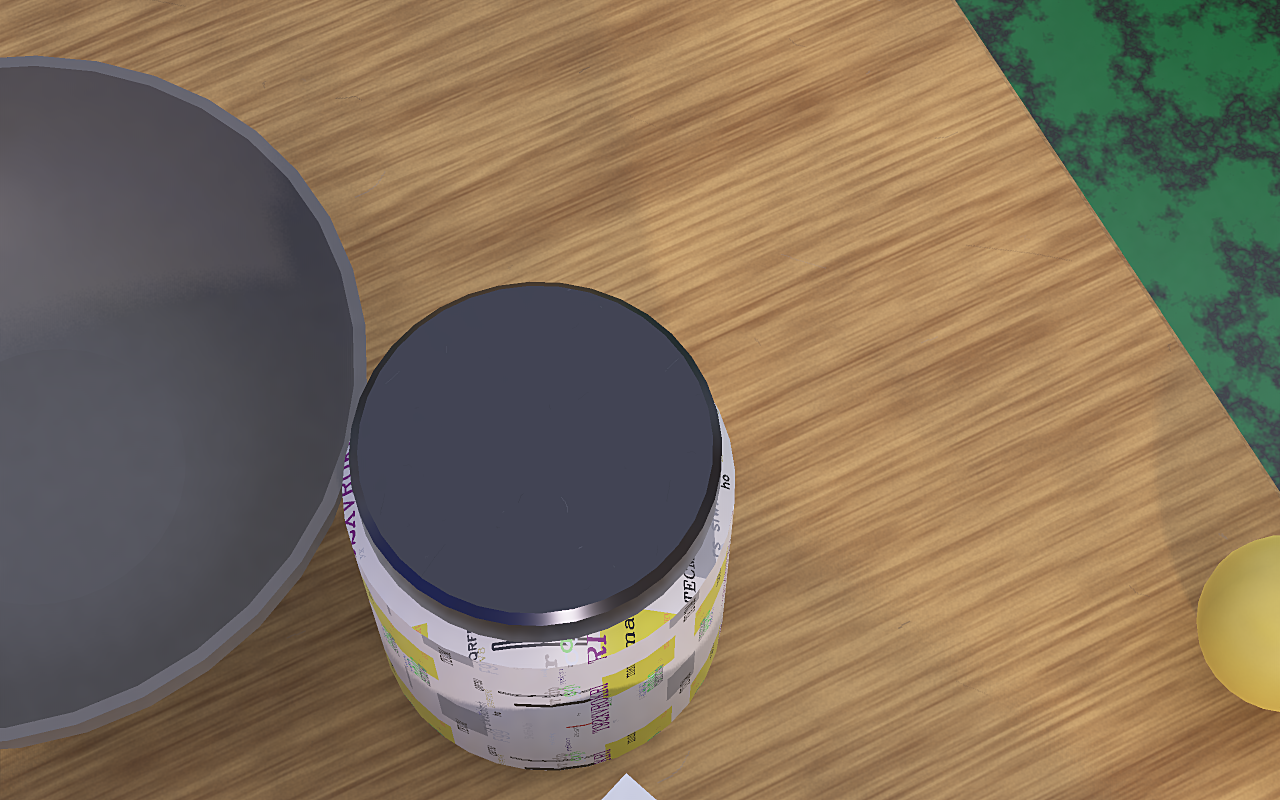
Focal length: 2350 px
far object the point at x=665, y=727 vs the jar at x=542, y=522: The point at x=665, y=727.
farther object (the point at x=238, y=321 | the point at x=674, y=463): The point at x=238, y=321.
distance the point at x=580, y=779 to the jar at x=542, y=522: 111 mm.
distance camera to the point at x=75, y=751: 580 mm.
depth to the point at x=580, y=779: 577 mm.
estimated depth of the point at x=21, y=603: 591 mm.
